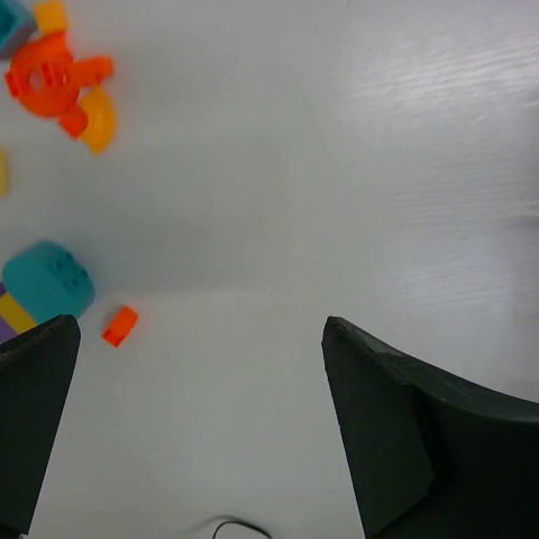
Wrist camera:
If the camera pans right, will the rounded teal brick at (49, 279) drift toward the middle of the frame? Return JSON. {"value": "no"}
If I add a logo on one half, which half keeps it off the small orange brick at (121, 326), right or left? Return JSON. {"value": "right"}
